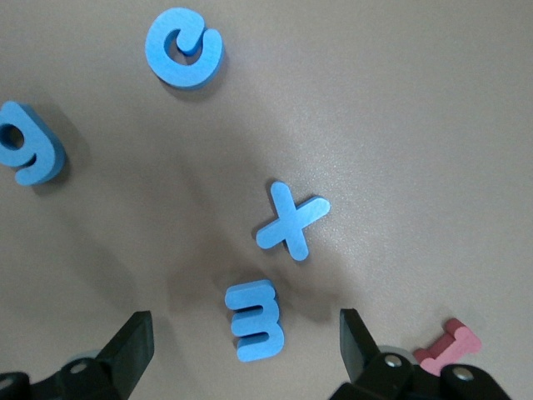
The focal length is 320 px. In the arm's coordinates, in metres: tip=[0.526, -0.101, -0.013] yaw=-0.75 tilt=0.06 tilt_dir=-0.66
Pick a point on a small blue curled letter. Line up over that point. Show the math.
Small blue curled letter: at (180, 24)
Spot straight below the gripper: (247, 318)
Error right in the picture ≈ -0.026 m
Error up in the picture ≈ 0.137 m
Picture right, in the arm's axes = (cos(yaw), sin(yaw)) = (cos(-0.75), sin(-0.75)) = (0.732, -0.682)
Picture up, in the arm's axes = (-sin(yaw), cos(yaw)) = (0.682, 0.732)
Move = error right × picture right + error up × picture up = -0.026 × (0.732, -0.682) + 0.137 × (0.682, 0.732) = (0.074, 0.118) m
New position = tip + move = (0.526, -0.101) + (0.074, 0.118) = (0.600, 0.017) m
Distance to move = √(0.074² + 0.118²) = 0.139 m
Lined up to begin with (within 0.02 m)? 0.139 ≥ 0.02, so no
